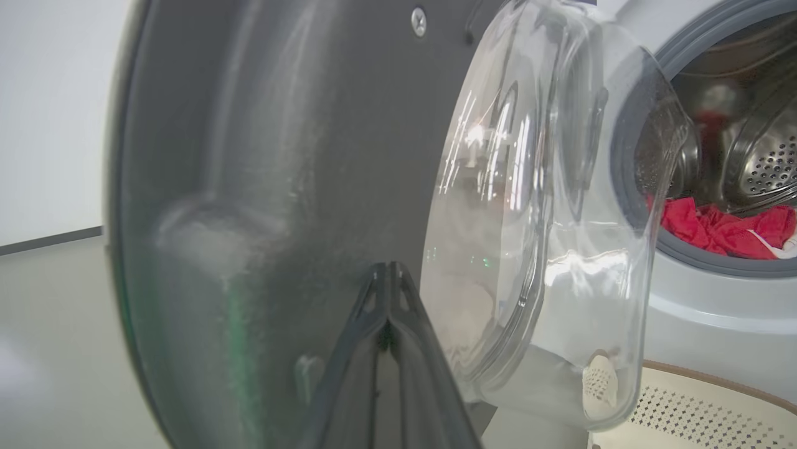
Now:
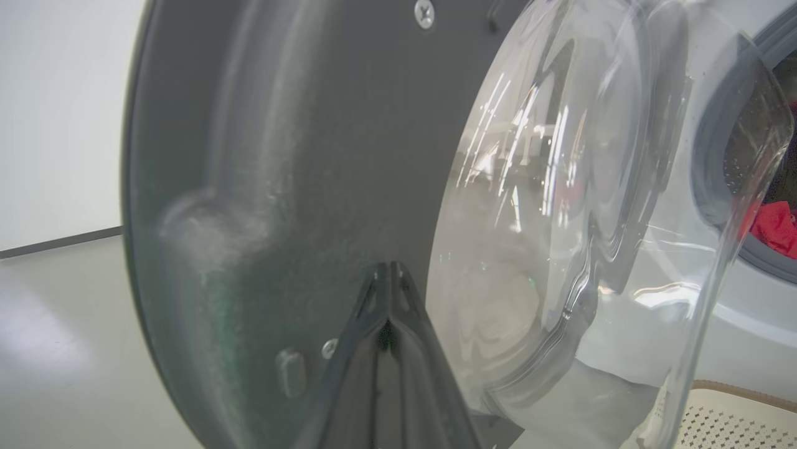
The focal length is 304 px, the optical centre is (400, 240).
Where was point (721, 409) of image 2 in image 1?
[663, 390]
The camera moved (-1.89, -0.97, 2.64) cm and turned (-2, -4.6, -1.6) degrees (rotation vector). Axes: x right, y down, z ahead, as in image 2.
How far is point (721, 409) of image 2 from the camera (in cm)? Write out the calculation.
Match in image 1: (663, 390)
Lens distortion: too large to triangulate
Estimated depth ≈ 42.5 cm
